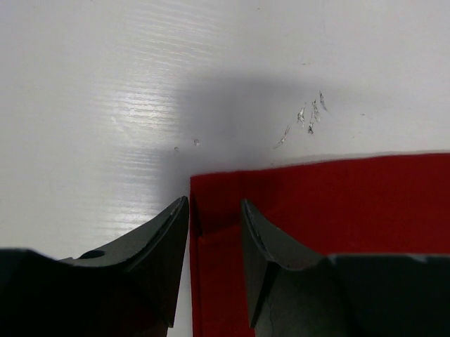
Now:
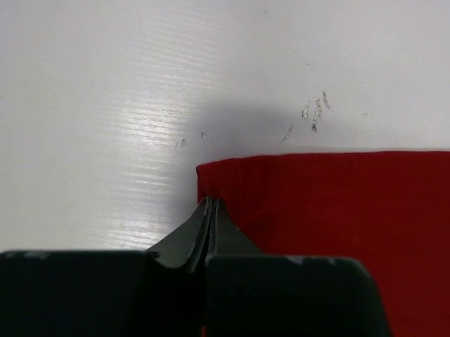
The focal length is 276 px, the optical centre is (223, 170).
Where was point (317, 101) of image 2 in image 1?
[313, 102]
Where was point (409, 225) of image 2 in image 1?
[405, 225]
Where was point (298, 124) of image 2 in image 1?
[294, 127]
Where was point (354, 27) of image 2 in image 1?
[352, 23]
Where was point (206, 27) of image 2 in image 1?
[196, 27]
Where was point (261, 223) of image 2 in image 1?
hidden
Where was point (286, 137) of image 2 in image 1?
[282, 141]
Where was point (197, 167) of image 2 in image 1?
[192, 174]
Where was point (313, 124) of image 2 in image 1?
[310, 126]
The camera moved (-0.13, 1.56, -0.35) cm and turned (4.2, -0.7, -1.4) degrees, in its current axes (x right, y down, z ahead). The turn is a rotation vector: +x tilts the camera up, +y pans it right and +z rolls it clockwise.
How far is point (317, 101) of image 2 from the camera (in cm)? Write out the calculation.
Same point in image 1: (313, 102)
Lens distortion: small
With the camera's turn undone = (313, 102) rotated by (-4.2, 0.7, 1.4) degrees = (317, 125)
Disparity in y = 125 - 101 = 24 px
Pixels from centre = 125 - 170 = -45 px
Depth = (focal length × move down - pixels from centre × move ahead) / disparity = (276 × 1.56 - (-45) × (-0.35)) / 24 = (430.56 - 15.75) / 24 = 414.81 / 24 = 17.3 cm
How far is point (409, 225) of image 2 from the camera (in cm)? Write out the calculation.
Same point in image 1: (405, 225)
Lens distortion: small
With the camera's turn undone = (405, 225) rotated by (-4.2, 0.7, 1.4) degrees = (412, 252)
Disparity in y = 252 - 225 = 27 px
Pixels from centre = 252 - 170 = 82 px
Depth = (focal length × move down - pixels from centre × move ahead) / disparity = (276 × 1.56 - 82 × (-0.35)) / 27 = (430.56 - (-28.7)) / 27 = 459.26 / 27 = 17.0 cm
